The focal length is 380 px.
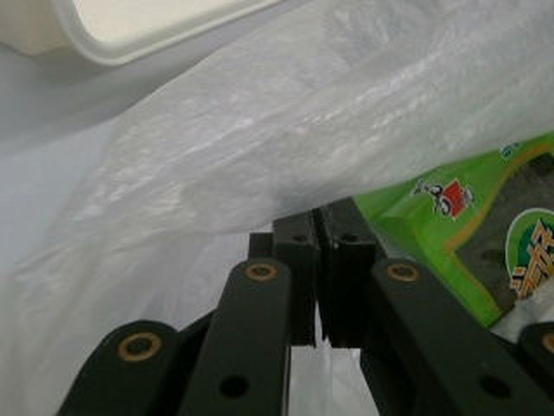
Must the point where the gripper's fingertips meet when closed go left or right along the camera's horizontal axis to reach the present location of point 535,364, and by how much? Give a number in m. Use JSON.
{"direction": "right", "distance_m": 0.030}

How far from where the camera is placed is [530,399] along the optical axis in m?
0.046

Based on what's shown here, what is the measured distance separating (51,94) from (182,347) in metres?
0.122

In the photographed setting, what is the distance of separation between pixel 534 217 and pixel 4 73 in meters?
0.215

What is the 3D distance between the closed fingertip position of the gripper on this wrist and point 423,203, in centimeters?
5.0

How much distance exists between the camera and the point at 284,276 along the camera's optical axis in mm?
73

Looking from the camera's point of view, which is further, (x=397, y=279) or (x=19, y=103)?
(x=19, y=103)

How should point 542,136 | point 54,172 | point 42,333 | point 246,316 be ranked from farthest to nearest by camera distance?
point 542,136, point 54,172, point 42,333, point 246,316

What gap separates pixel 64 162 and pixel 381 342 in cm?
12.0

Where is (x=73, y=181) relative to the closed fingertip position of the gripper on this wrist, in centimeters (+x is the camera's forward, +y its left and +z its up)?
(1.8, 7.9, 1.1)

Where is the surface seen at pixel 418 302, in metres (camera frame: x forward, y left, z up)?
(0.064, -0.024, -0.016)

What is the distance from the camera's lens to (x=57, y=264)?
101 mm

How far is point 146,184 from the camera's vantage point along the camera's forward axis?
0.114 m

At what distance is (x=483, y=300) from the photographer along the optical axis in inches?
5.19

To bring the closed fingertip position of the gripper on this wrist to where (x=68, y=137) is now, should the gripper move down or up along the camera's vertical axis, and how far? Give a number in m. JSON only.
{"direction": "up", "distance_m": 0.027}

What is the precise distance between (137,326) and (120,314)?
0.043 m

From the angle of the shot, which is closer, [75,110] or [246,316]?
[246,316]

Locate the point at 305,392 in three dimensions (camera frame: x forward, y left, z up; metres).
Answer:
(0.099, -0.007, -0.049)

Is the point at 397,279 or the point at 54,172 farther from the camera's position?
the point at 54,172

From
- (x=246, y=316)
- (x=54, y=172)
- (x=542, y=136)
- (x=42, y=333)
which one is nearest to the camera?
(x=246, y=316)

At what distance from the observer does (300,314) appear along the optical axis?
7.8 cm

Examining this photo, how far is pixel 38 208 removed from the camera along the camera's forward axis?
12.4 cm

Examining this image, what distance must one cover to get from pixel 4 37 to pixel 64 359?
11.3 centimetres

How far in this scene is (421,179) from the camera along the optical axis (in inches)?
5.59

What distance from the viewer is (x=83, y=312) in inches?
3.87

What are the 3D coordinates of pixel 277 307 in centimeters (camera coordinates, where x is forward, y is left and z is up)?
(6.5, 0.0, -1.7)

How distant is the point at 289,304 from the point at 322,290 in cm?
1.7
